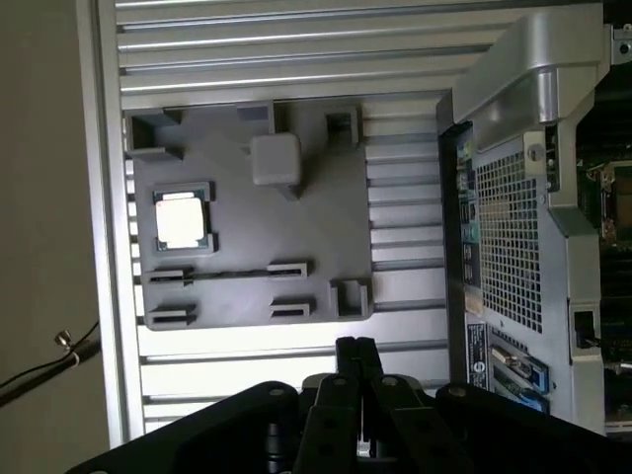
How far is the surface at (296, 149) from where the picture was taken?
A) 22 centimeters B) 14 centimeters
A) 22 centimeters
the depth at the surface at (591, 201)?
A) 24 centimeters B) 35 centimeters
B) 35 centimeters
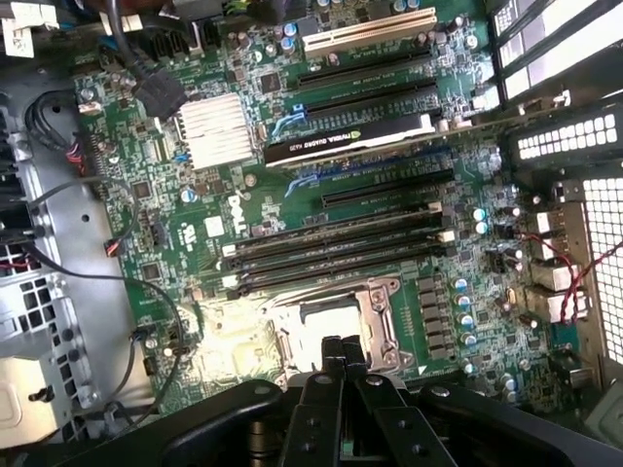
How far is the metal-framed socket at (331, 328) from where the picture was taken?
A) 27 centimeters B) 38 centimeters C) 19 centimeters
A) 27 centimeters
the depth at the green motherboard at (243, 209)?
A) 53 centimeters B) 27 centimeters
B) 27 centimeters
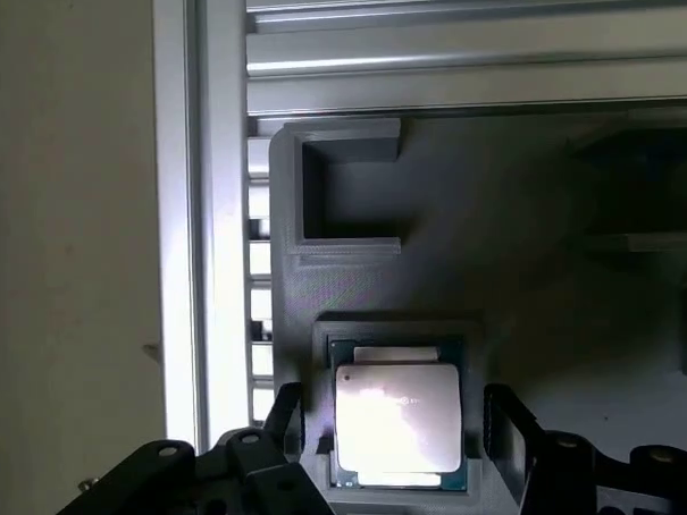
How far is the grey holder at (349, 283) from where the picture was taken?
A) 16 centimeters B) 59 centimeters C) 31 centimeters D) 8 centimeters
A) 16 centimeters
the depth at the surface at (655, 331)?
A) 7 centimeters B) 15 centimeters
B) 15 centimeters
